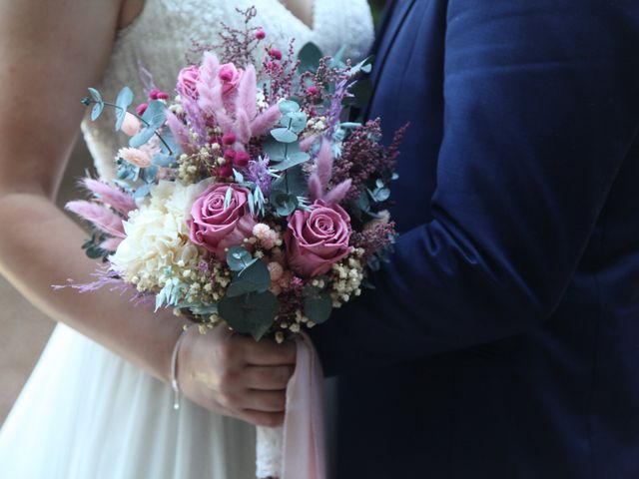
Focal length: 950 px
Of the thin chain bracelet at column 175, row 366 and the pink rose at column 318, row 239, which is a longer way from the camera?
thin chain bracelet
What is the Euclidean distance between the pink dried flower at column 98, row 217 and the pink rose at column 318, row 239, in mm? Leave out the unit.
186
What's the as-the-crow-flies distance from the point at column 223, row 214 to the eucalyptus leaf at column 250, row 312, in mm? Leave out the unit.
76
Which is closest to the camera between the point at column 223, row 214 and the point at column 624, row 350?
point at column 223, row 214
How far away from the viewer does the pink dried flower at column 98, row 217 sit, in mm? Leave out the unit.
737
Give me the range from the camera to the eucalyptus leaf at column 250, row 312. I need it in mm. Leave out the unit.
680
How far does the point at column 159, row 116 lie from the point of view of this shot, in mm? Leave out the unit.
703
